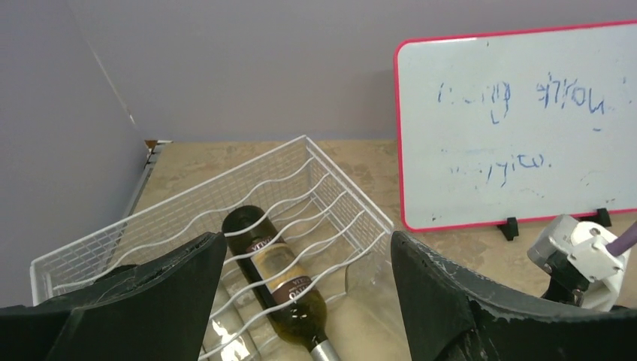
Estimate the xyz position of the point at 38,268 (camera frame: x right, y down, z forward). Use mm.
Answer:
(-321, 95, 360)

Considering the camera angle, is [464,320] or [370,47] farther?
[370,47]

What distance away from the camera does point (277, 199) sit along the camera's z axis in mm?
593

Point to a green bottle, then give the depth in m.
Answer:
(280, 281), 0.412 m

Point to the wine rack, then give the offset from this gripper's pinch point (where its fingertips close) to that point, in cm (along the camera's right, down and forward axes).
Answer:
(300, 188), offset (-3.5, -1.6, 46.4)

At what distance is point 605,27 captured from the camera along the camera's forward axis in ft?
1.559

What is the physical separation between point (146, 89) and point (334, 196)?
427 millimetres

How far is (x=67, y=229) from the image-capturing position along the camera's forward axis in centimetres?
49.8

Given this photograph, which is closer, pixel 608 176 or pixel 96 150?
pixel 608 176

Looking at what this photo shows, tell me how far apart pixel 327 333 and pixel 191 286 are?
0.381m

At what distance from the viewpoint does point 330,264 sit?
51.1 centimetres

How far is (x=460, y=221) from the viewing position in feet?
1.729

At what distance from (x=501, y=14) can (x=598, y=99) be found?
0.658 ft

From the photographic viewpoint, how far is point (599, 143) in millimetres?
508

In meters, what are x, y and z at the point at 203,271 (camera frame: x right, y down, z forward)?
(-0.045, 0.033, 0.121)

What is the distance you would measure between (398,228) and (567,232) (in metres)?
0.348

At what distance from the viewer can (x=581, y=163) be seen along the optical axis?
0.513m

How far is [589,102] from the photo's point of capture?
0.496m

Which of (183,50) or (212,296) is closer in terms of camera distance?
(212,296)
